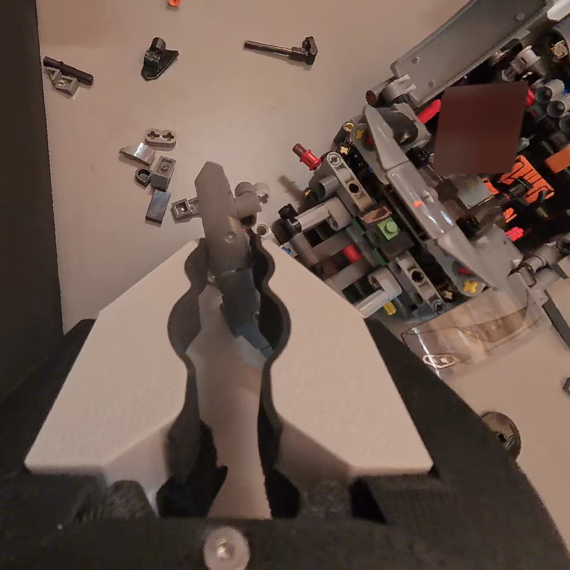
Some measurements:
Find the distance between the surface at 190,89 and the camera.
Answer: 8.0 in.
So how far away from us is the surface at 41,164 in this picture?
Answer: 6.3 in.
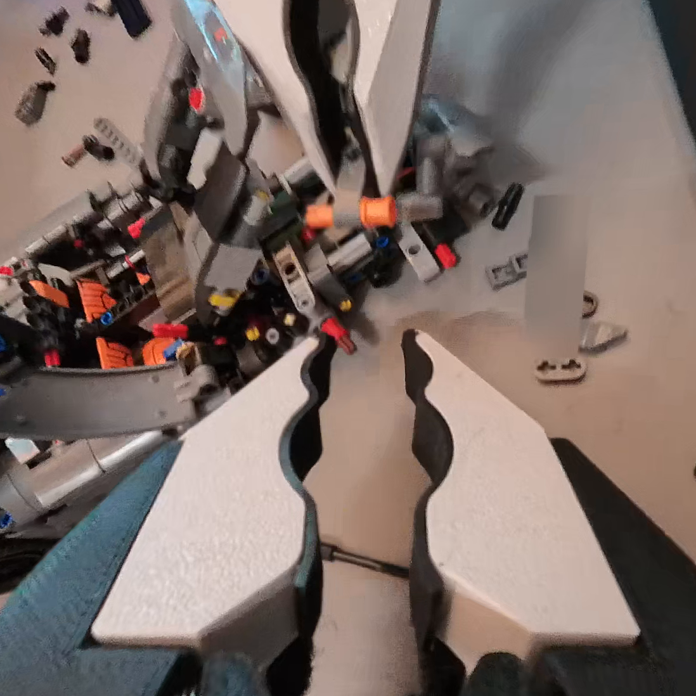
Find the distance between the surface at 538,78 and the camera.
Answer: 8.0 in.
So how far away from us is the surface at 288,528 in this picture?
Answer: 2.9 in.
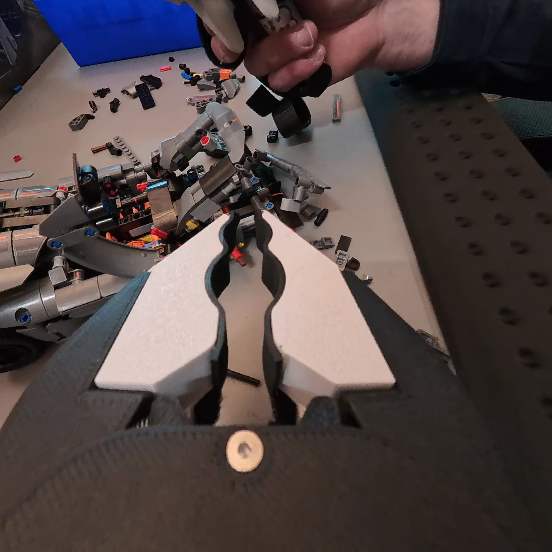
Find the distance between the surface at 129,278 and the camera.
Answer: 6.3 in.
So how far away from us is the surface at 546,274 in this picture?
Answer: 7.2 in.
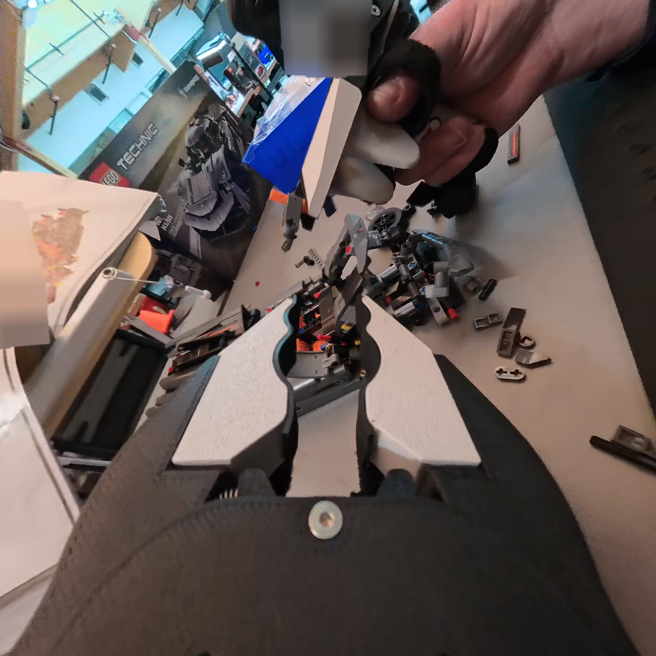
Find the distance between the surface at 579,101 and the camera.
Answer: 7.9 in.
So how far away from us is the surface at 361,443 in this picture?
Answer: 3.0 in.
